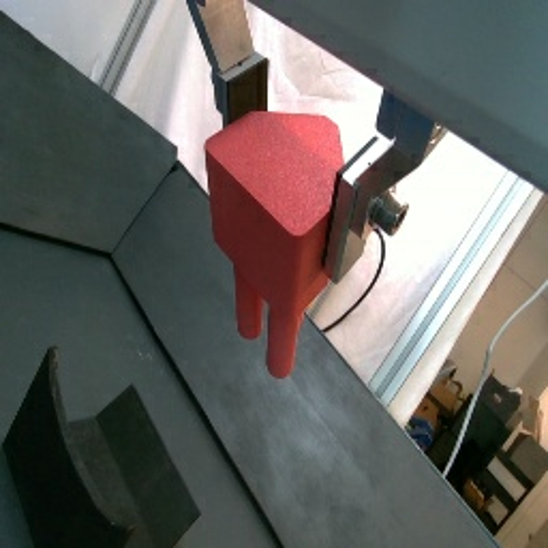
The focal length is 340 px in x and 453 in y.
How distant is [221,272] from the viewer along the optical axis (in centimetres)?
56.4

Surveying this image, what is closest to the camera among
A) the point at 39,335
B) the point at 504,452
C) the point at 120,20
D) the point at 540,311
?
the point at 39,335

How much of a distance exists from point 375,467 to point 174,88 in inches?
30.67

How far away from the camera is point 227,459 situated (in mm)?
426

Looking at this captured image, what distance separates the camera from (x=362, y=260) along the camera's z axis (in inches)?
24.38

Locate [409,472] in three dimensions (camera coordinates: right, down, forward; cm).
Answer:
(18.6, 19.2, 43.5)

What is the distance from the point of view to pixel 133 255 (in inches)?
22.29

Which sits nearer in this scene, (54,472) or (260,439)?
(54,472)

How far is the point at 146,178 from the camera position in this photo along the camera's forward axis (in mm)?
634

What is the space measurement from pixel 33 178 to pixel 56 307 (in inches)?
6.06

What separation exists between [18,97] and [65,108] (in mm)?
64

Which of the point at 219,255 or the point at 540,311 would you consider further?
the point at 540,311

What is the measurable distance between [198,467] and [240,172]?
1.098 ft

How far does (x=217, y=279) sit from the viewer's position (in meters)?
0.556

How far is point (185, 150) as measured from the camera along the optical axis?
805mm

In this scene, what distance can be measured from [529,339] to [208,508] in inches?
174.12

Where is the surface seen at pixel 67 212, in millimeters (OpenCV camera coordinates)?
(-299, -71, 496)

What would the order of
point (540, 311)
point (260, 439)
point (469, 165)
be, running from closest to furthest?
point (260, 439) → point (469, 165) → point (540, 311)

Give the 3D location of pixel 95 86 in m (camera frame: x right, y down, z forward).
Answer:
(-0.282, -0.232, 0.543)

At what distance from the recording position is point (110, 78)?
3.073ft

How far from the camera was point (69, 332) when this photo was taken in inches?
15.22

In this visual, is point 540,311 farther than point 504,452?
Yes

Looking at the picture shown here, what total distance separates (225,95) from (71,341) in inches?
13.48
